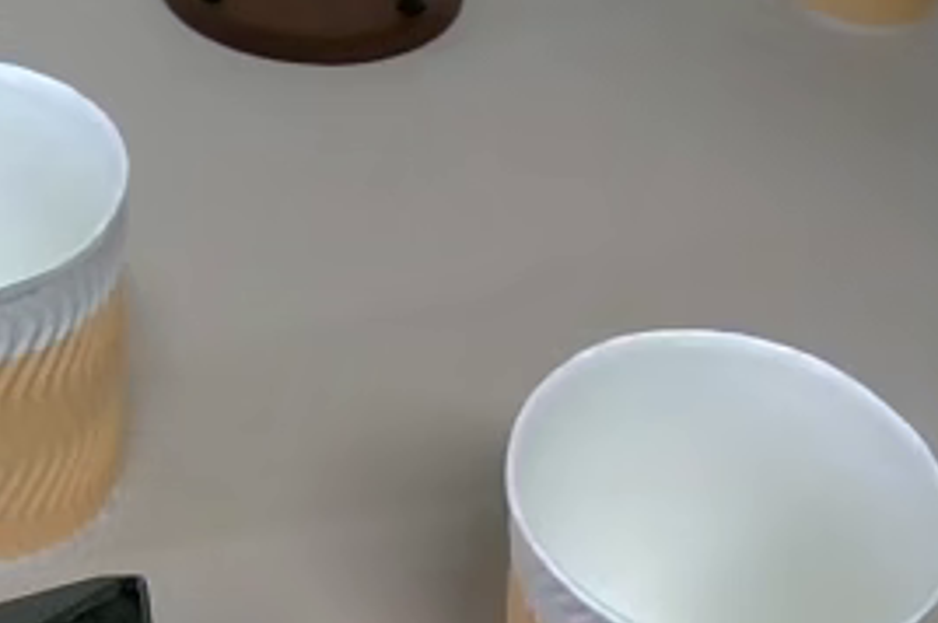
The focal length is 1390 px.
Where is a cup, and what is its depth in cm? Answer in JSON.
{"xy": [733, 530], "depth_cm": 25.4}
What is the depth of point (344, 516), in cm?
31.9
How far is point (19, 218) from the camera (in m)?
0.28
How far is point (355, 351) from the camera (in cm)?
35.3
